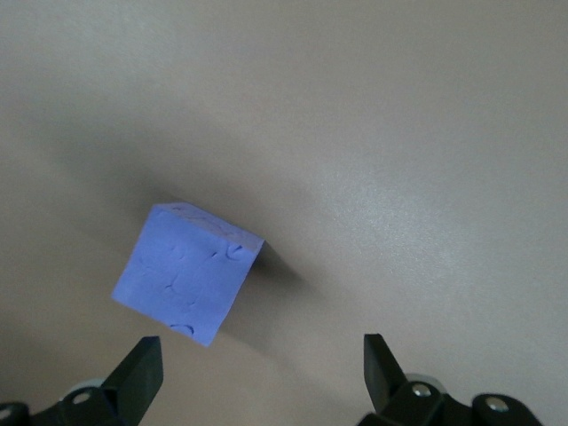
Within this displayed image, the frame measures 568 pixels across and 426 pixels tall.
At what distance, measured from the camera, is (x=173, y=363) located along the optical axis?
9.82 inches

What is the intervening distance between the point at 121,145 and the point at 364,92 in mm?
173

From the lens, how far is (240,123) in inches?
9.31

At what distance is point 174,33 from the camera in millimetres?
233

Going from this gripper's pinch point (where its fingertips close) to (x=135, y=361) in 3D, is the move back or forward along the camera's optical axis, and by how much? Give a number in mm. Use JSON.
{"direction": "back", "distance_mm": 39}

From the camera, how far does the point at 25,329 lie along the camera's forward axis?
0.250 meters

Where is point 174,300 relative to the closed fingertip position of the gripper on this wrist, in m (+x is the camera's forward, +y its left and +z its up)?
(0.026, 0.051, 0.012)

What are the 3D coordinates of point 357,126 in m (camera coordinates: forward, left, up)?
(0.235, -0.049, 0.060)

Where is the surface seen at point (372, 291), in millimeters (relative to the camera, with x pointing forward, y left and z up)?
(243, -61, -55)

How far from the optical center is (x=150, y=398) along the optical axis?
0.136 metres

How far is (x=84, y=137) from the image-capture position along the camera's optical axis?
9.42 inches

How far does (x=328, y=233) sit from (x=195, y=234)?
0.313 ft

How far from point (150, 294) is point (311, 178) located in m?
0.125

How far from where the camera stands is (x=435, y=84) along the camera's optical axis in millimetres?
232

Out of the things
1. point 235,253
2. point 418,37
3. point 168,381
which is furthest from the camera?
point 168,381

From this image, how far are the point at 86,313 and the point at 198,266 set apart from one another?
12.2 centimetres

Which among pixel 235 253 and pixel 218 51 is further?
pixel 218 51

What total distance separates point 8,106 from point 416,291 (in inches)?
12.41

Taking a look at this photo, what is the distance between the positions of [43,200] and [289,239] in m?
0.178

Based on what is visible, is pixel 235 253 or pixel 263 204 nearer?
pixel 235 253

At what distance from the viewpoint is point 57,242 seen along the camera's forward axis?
0.245 m

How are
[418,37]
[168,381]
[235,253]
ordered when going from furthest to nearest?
[168,381] > [418,37] > [235,253]

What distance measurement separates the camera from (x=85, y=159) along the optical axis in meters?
0.240

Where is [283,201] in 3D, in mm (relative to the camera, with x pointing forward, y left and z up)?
(240, 2, 9)

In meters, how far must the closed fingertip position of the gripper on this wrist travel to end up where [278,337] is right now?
0.088

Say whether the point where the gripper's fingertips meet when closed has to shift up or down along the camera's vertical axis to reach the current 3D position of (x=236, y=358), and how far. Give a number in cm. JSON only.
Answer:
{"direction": "down", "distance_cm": 4.4}

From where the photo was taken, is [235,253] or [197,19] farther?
[197,19]
